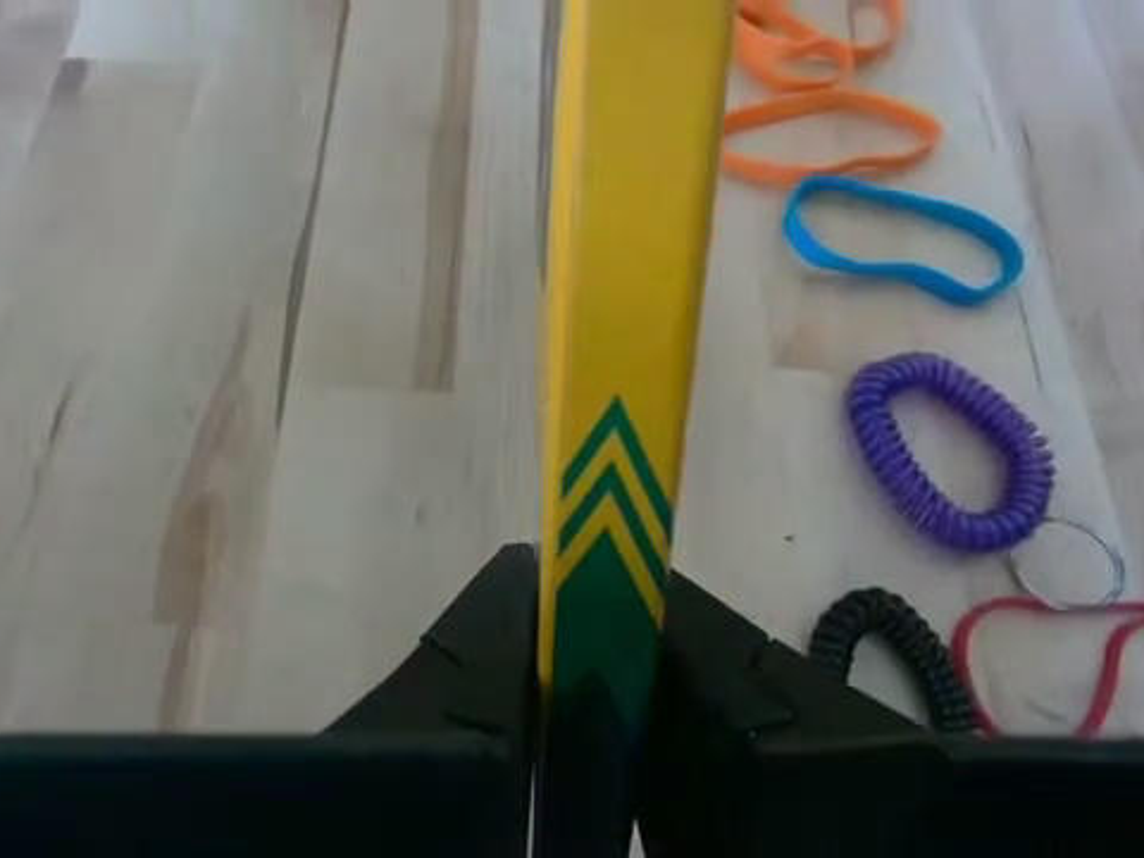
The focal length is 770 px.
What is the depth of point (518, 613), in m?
0.08
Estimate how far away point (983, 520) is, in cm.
19.1
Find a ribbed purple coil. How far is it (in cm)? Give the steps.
Position in the image: (968, 532)
Endpoints: (865, 367), (1030, 532)
Apparent size = √((1030 - 865)² + (532 - 367)²) = 233 px
Physical size ≈ 5.7 cm
Distance = focal length × physical size / apparent size = 770 × 5.7 / 233 = 18.8 cm
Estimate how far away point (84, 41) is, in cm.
24.8
